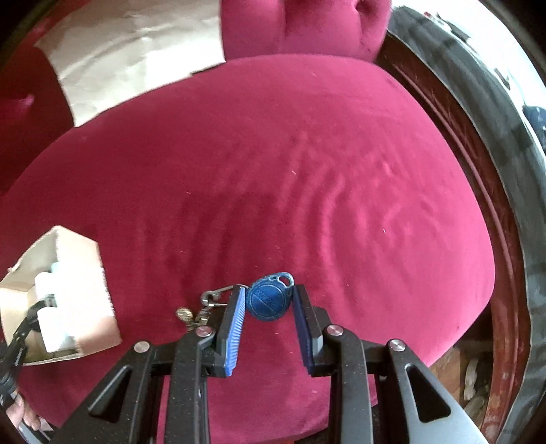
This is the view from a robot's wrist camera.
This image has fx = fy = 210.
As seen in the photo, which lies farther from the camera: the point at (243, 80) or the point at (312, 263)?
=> point at (243, 80)
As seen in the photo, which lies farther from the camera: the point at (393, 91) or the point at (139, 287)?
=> point at (393, 91)
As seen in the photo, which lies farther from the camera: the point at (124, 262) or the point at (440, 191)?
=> point at (440, 191)
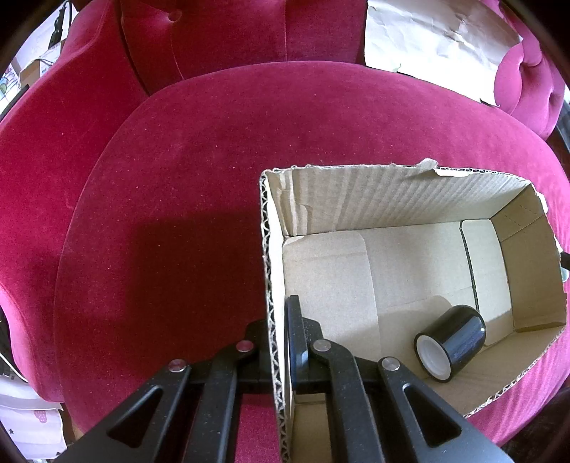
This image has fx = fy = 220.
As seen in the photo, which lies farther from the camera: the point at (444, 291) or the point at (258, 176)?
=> point at (258, 176)
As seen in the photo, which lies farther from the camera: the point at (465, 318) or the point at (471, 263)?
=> point at (471, 263)
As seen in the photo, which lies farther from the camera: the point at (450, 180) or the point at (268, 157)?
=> point at (268, 157)
